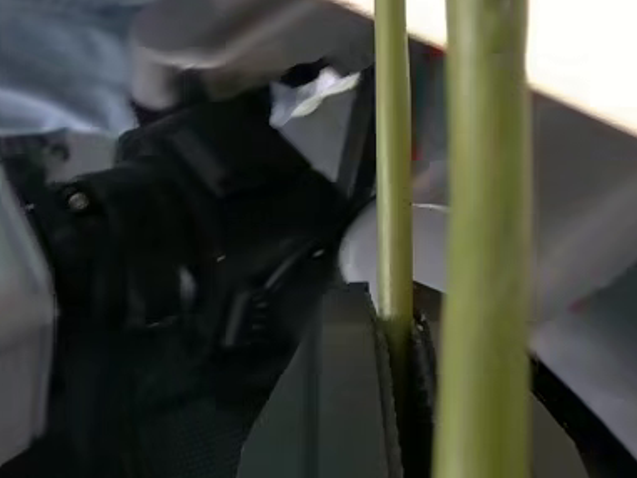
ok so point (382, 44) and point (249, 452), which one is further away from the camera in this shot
point (382, 44)
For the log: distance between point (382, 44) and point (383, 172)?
~1.8 cm
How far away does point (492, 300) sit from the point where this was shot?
~5.6 cm
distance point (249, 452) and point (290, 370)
~1.1 cm
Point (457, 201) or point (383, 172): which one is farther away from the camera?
point (383, 172)
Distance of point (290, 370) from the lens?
~7.5 cm
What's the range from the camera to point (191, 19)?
~41.9 cm
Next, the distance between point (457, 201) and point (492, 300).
~0.9 cm
